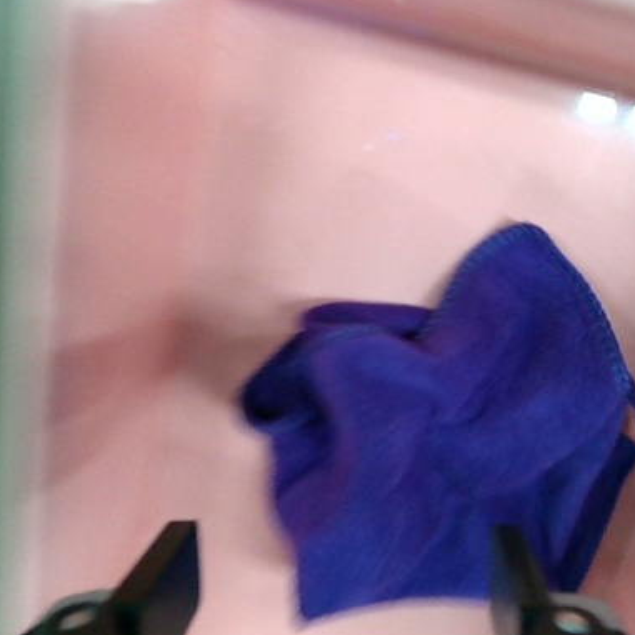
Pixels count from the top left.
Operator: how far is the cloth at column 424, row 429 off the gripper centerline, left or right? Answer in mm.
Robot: 24 mm to the right
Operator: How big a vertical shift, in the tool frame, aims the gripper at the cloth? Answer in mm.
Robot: 7 mm up
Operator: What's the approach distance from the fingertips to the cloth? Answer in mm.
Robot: 83 mm
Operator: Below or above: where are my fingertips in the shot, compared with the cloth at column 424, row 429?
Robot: below
